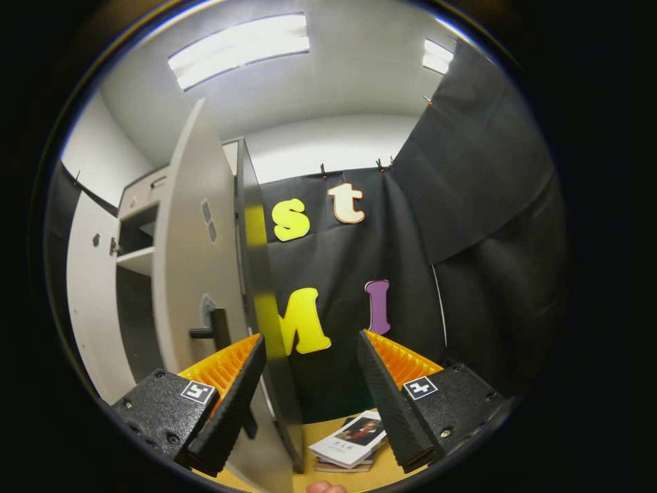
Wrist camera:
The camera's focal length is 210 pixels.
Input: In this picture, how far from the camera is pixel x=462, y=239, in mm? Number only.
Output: 776
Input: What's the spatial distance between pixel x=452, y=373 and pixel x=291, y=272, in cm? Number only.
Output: 88.5
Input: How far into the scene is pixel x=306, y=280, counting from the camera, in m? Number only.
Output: 0.906
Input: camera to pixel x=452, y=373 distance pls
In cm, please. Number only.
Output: 6.6
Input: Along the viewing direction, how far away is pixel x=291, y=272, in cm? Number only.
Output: 91.8
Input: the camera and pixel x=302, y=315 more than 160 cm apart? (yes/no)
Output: No.
